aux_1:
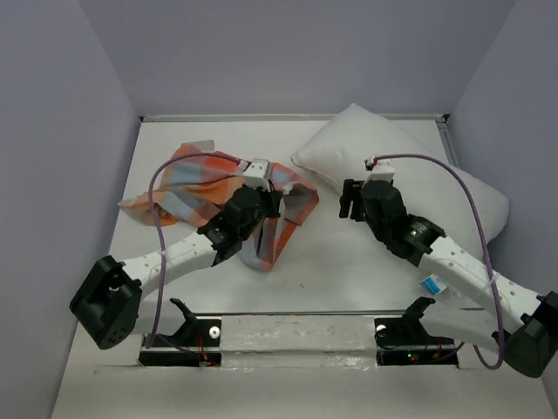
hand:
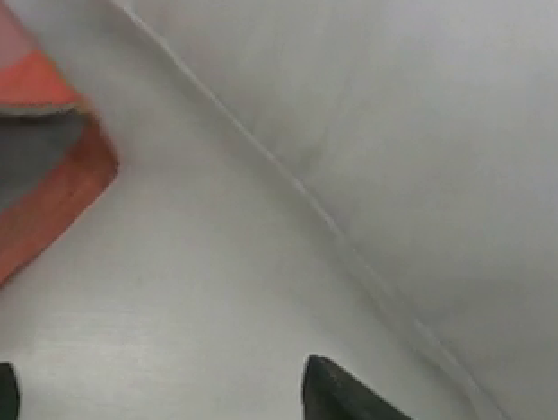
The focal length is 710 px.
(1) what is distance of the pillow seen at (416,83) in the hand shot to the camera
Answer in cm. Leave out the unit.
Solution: 20.3
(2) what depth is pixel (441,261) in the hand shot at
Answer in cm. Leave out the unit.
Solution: 22.0
